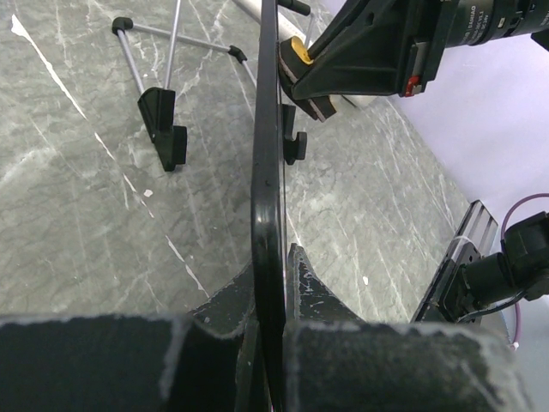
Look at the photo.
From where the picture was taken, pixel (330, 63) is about 26 cm away.
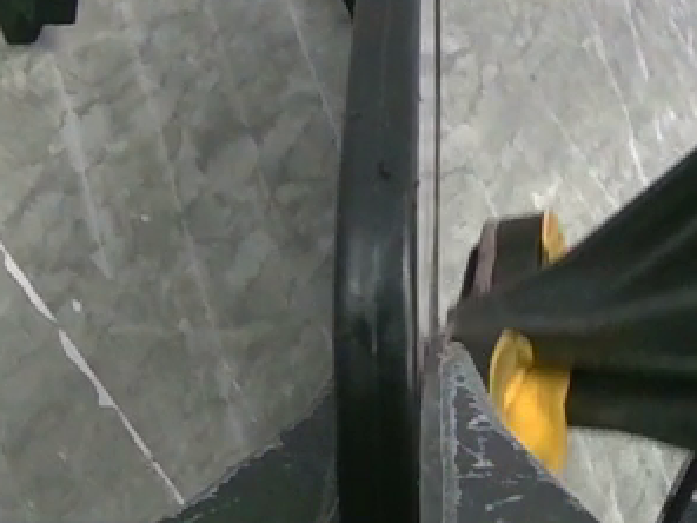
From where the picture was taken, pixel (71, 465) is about 25 cm away.
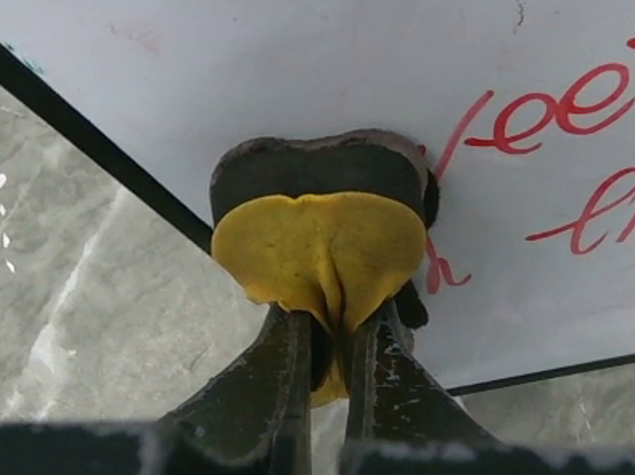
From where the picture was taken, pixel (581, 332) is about 20 cm away.
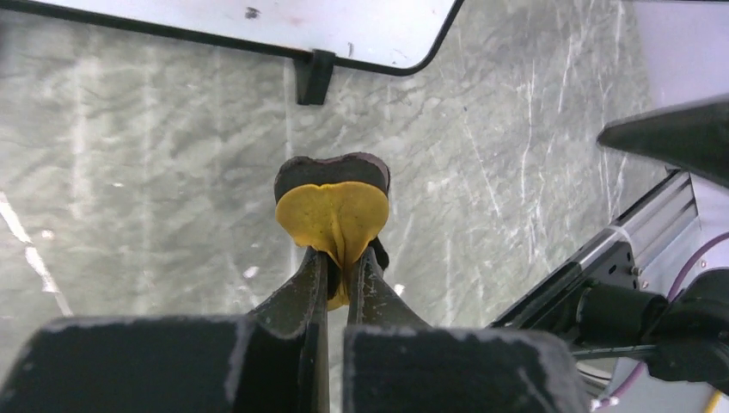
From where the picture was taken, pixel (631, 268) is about 41 cm away.
